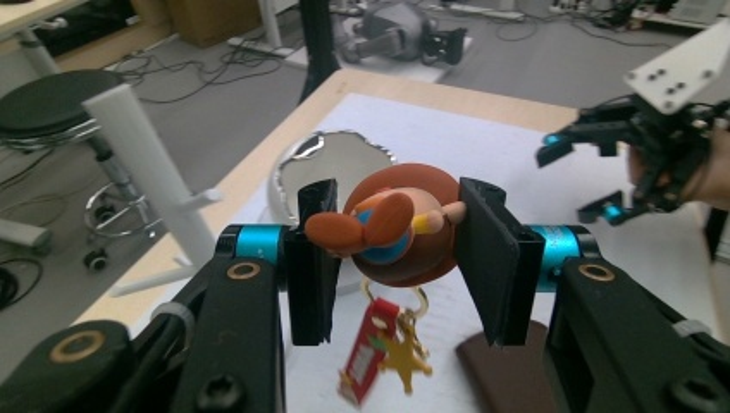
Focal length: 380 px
**Which is farther out, pixel (88, 277) or pixel (362, 102)?
[A] pixel (362, 102) [B] pixel (88, 277)**
[B] pixel (88, 277)

**Looking at this photo, what's the depth of pixel (116, 222)?
[A] 0.65 m [B] 1.26 m [C] 2.42 m [D] 4.66 m**
[B] 1.26 m

**What's the distance from my viewpoint to pixel (501, 382)?
[A] 0.29 m [B] 0.19 m**
[A] 0.29 m

**Please tell me the depth of pixel (420, 26) as seen from the camera.
[A] 0.39 m [B] 0.86 m [C] 0.18 m [D] 1.87 m**
[D] 1.87 m

